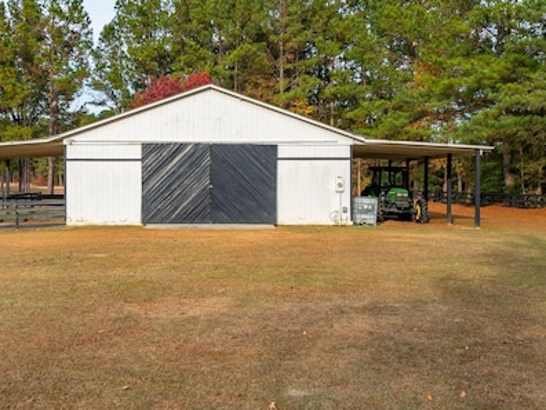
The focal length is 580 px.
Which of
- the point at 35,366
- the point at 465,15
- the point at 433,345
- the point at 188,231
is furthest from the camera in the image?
the point at 465,15

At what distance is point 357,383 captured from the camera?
4.98 metres

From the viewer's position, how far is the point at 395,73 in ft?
121

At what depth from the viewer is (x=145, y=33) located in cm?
4243

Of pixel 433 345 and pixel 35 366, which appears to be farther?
pixel 433 345

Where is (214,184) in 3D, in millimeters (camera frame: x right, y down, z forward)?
(-1921, -681, 18833)

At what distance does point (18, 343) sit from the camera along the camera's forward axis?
225 inches

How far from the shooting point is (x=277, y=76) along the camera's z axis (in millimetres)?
43752

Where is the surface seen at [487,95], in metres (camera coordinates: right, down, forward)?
(10.52, -5.42, 29.56)

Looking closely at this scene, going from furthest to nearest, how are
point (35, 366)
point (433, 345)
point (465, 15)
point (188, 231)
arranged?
1. point (465, 15)
2. point (188, 231)
3. point (433, 345)
4. point (35, 366)

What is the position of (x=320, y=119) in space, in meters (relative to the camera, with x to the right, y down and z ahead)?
(3.50, -6.39, 43.42)

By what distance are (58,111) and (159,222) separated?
26.8 meters

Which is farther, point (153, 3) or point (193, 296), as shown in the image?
point (153, 3)

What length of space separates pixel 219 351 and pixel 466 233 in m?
13.8

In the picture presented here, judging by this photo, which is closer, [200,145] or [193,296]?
[193,296]

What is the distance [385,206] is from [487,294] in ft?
46.1

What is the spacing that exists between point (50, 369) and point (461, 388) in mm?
3449

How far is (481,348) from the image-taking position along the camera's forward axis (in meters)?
6.07

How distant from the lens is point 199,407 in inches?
170

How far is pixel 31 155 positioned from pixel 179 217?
29.5ft

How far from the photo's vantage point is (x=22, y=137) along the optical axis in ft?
119

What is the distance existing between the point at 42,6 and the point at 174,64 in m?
10.3

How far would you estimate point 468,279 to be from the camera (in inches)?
394
